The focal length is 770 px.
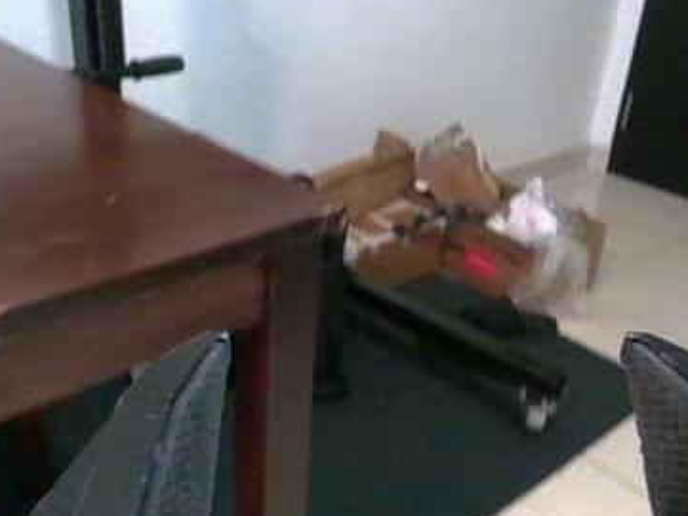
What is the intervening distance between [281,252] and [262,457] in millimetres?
151

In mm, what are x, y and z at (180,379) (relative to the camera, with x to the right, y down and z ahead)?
(-20, 15, 93)

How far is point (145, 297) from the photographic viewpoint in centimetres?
40.5

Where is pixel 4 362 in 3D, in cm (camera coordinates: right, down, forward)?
(-15.9, 4.9, 36.2)

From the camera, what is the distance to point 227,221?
1.502ft

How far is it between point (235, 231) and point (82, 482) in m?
0.369

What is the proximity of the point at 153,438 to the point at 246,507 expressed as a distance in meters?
0.492

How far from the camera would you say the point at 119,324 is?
0.399 metres

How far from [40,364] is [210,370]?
1.012ft

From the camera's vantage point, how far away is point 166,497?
0.080m

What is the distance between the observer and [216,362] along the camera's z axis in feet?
0.332

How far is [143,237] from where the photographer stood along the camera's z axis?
43.2 centimetres

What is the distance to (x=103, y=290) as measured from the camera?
38.8 cm

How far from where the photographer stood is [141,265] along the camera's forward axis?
0.403m

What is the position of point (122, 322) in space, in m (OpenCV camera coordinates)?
(-0.114, 0.034, 0.400)

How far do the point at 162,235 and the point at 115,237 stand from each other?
2.6cm

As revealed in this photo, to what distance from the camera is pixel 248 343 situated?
48.9 centimetres
